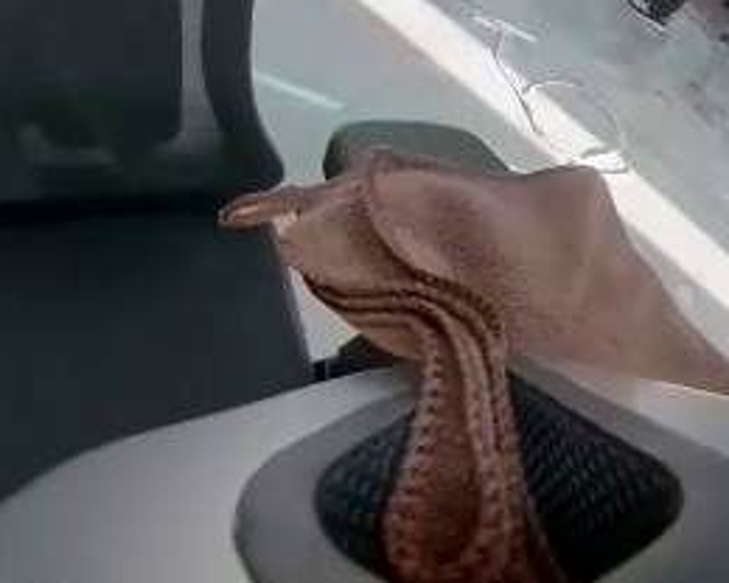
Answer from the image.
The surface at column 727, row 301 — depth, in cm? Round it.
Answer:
approx. 115cm
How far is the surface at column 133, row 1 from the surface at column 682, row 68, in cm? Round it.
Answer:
approx. 264cm
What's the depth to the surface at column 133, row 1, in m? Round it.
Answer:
approx. 0.29m
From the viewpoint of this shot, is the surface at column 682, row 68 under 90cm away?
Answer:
no
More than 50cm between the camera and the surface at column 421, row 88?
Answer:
yes
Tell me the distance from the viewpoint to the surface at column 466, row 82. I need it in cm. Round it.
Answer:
approx. 124cm
